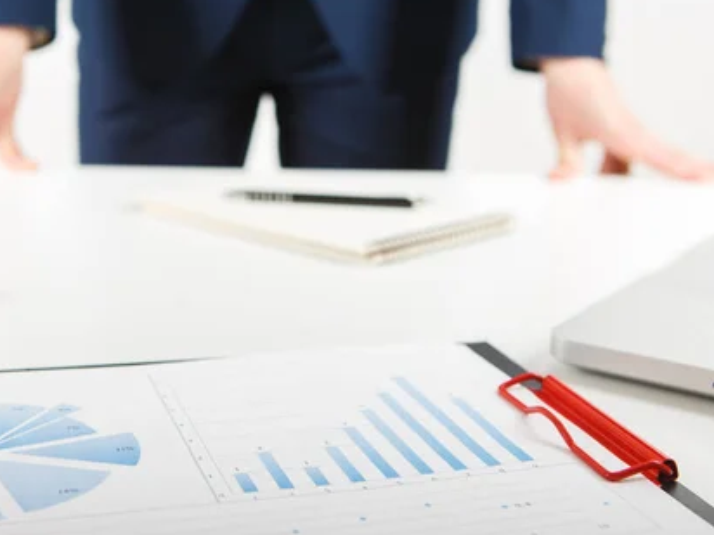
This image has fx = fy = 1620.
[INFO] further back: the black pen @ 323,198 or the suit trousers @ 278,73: the suit trousers
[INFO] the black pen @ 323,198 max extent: 129 millimetres
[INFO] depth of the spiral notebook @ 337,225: 1026 millimetres
